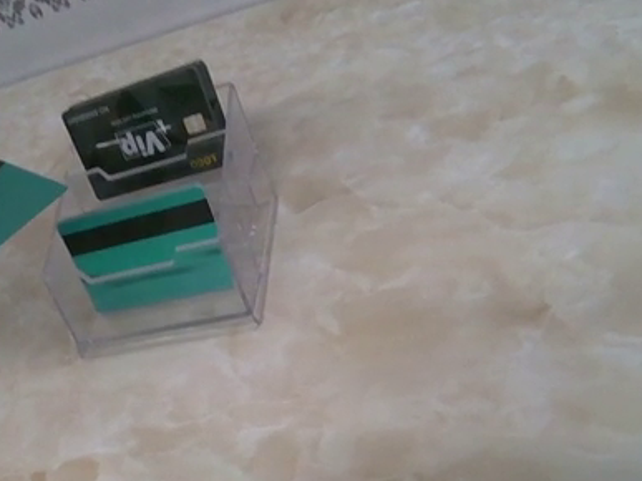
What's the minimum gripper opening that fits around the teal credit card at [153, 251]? 51 mm
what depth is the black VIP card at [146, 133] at 355 mm
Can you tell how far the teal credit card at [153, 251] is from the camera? 324 mm
